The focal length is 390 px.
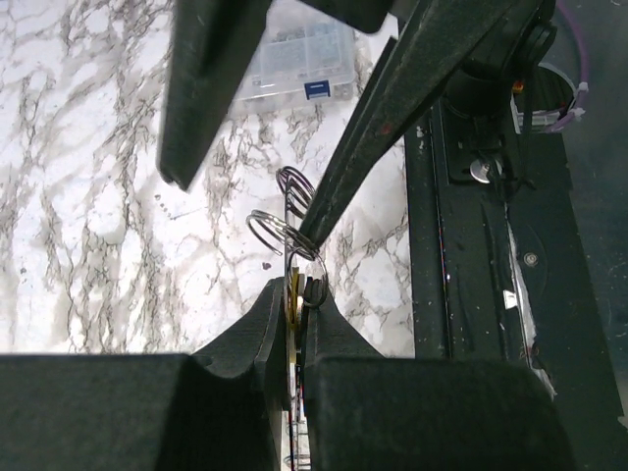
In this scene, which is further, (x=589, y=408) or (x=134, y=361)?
(x=589, y=408)

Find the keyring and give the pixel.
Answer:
(310,275)

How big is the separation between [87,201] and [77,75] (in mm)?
212

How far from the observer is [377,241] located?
0.376 m

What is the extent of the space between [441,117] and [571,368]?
0.269m

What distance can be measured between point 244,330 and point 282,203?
1.042 feet

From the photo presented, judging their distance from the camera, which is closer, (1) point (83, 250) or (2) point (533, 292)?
(2) point (533, 292)

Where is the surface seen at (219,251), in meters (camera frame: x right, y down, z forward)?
(-0.100, 0.012, 0.394)

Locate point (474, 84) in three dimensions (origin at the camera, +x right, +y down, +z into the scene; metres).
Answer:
(0.147, -0.146, 0.358)

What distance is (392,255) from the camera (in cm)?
36.8

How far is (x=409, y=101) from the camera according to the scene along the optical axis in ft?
0.282

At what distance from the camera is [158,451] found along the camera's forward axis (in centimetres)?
3.2

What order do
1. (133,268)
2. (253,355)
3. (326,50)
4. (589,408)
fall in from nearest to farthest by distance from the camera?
(253,355), (589,408), (133,268), (326,50)

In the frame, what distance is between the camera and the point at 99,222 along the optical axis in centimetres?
42.8

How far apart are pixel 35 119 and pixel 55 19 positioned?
191 millimetres

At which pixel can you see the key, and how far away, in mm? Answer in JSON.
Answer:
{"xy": [290, 302], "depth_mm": 121}

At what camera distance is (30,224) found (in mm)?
441

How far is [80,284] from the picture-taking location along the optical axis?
403mm

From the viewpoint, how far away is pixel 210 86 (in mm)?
100
